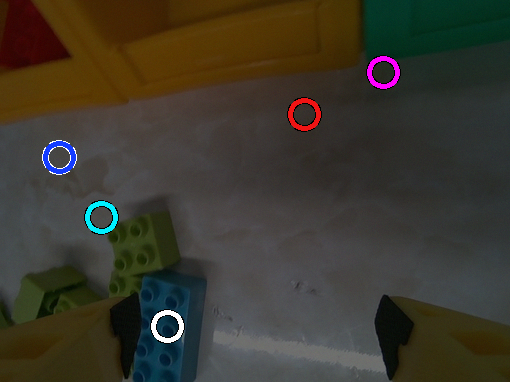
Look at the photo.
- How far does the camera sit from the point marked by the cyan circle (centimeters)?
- 21.2 cm
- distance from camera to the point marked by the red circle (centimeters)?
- 16.5 cm
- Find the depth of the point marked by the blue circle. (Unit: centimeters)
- 22.5 cm
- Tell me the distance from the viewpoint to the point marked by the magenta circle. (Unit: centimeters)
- 15.1 cm
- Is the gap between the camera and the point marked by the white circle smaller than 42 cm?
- Yes
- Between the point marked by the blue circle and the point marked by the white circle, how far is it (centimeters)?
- 14.6 cm
